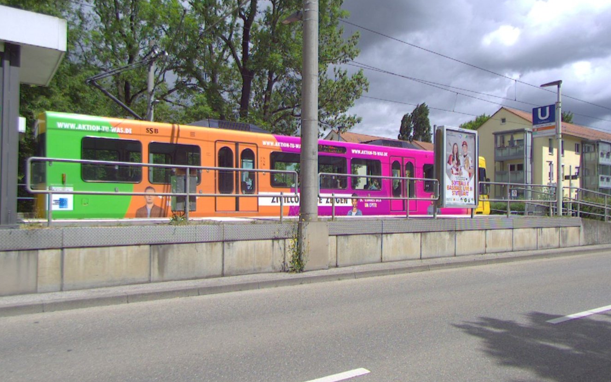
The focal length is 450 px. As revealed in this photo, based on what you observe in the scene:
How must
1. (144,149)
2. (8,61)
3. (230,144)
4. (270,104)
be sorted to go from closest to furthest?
(8,61) → (144,149) → (230,144) → (270,104)

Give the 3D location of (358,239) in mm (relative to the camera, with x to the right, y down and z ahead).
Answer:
(1049, 928, 9135)

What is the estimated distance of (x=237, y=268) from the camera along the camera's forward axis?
757 centimetres

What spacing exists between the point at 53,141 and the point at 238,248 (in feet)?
20.8

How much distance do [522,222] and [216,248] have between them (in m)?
9.04

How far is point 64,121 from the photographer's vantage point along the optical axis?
10973 mm

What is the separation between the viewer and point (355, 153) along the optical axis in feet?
54.4

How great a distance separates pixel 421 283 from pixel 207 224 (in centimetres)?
372

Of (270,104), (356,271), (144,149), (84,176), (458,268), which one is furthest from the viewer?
(270,104)

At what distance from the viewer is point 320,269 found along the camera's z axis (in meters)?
7.83

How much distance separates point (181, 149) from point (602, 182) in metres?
54.7

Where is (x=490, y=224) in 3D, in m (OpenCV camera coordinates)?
(4.69, 0.83, 11.75)

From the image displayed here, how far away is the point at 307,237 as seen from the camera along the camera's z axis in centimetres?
829

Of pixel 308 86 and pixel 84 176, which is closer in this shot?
pixel 308 86

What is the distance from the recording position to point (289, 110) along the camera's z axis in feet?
85.3

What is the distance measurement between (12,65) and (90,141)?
803 centimetres

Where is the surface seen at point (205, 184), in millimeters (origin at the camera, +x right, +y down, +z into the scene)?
(-2933, -170, 13096)

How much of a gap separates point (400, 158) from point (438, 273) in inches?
380

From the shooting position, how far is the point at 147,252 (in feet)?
21.9

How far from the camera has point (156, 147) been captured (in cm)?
1473

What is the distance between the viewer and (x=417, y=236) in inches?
400

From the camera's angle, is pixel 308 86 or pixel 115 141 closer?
pixel 308 86

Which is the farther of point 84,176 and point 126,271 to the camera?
point 84,176
